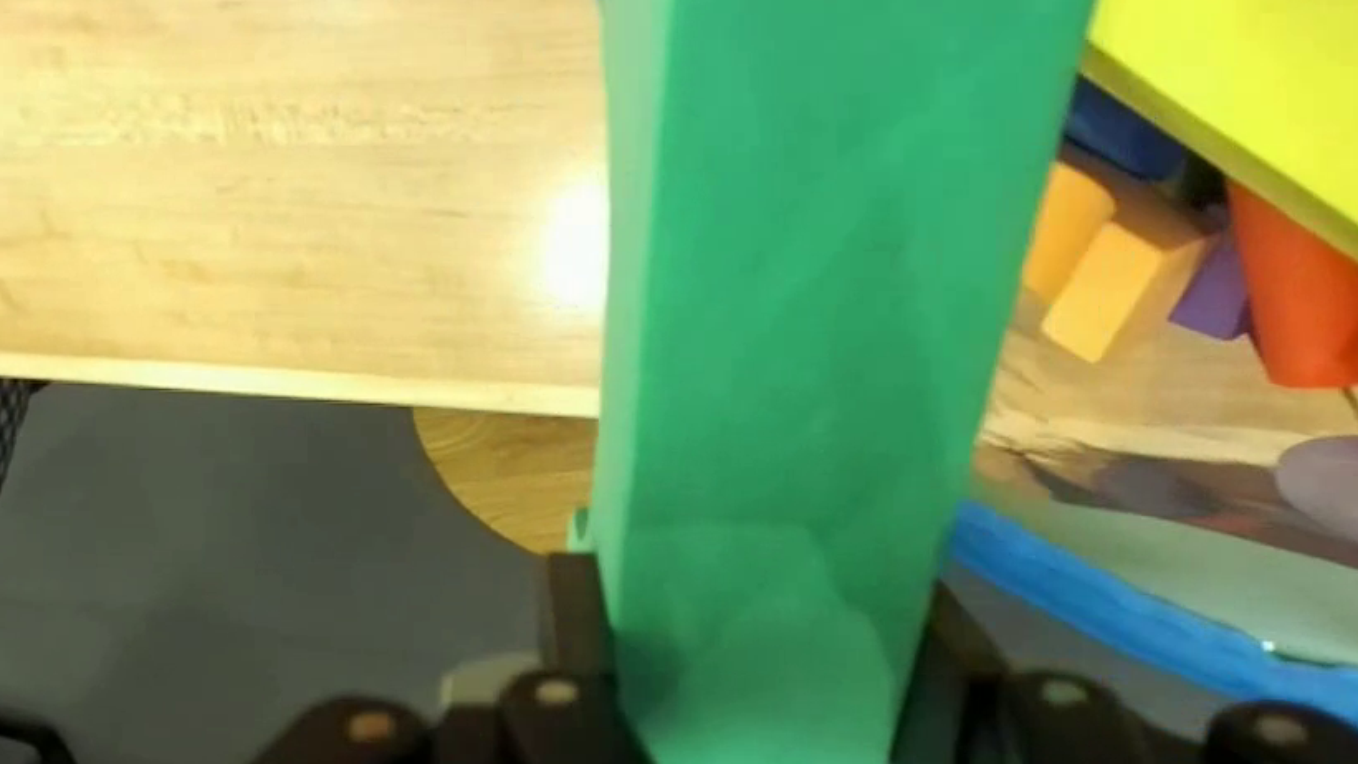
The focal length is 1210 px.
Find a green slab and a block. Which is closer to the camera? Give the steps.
Green slab: pixel (839, 42), depth ≈ 10.4 cm
Block: pixel (1133, 273), depth ≈ 32.8 cm
Comparison: 10.4 < 32.8
Answer: green slab
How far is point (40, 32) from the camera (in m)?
0.574
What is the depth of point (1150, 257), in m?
0.324
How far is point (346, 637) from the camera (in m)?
2.378
